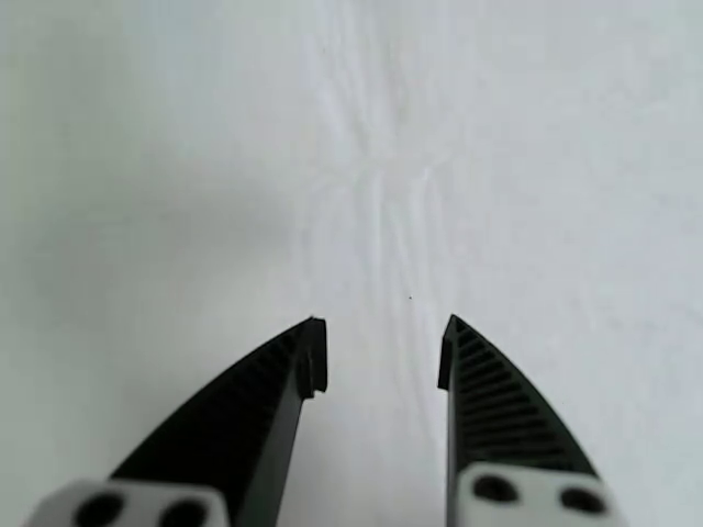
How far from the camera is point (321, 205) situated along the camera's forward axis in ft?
0.685

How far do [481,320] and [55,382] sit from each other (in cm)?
20.6

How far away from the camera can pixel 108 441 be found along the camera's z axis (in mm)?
250

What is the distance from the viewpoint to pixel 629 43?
0.178 meters

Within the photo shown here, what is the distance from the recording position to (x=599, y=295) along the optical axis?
7.87 inches

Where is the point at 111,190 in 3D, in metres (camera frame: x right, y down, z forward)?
(-0.100, -0.029, 0.221)

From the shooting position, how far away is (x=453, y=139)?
0.195 m

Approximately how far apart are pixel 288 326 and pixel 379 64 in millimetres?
116

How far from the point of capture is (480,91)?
190 millimetres

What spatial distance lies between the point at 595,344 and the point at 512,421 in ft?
0.438

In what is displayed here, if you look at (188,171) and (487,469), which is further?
(188,171)

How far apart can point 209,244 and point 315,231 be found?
48 mm

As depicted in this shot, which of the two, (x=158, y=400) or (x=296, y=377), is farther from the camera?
(x=158, y=400)

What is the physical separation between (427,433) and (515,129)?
13.4 cm

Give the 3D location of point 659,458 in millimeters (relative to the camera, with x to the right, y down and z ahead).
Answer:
(134, 84, 209)

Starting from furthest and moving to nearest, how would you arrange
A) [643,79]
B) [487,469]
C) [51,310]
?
[51,310]
[643,79]
[487,469]

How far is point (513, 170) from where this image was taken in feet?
0.638

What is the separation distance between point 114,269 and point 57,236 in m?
0.030

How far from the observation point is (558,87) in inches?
7.30

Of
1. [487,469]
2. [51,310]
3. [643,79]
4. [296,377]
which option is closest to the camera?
[487,469]

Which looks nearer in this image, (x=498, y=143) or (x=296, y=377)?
(x=296, y=377)

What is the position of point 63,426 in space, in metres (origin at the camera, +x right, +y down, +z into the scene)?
(-0.139, 0.085, 0.252)

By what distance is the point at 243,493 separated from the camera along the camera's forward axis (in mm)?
77
